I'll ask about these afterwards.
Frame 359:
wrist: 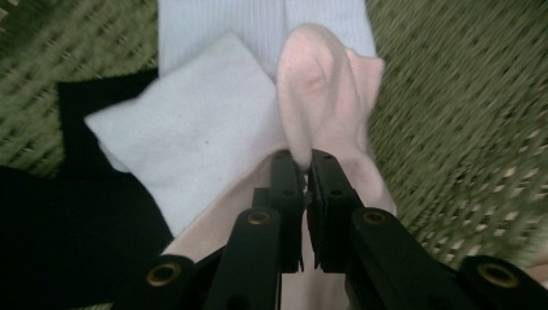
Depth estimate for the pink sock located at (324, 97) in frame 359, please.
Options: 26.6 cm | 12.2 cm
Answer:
12.2 cm
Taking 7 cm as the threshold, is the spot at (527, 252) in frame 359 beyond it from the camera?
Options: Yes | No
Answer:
Yes
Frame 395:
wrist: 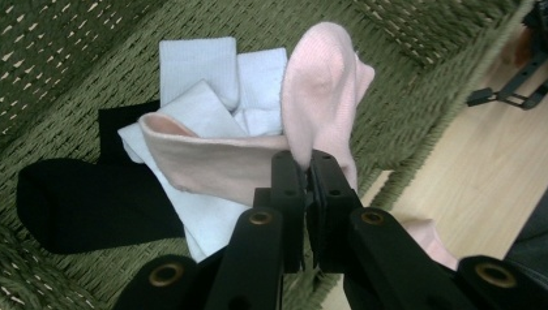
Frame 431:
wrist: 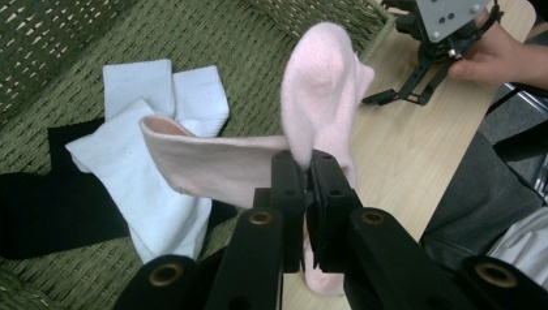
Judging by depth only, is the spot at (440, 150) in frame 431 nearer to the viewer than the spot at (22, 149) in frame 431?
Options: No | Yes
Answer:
No
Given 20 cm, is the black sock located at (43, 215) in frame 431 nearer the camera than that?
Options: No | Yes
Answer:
No
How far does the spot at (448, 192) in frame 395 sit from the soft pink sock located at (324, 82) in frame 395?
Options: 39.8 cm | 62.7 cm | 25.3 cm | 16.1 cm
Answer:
25.3 cm
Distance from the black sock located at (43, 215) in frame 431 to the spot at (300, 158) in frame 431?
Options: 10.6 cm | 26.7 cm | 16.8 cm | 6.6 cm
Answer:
26.7 cm
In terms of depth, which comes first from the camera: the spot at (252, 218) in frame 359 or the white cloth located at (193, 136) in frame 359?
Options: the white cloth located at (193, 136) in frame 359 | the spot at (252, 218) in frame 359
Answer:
the spot at (252, 218) in frame 359
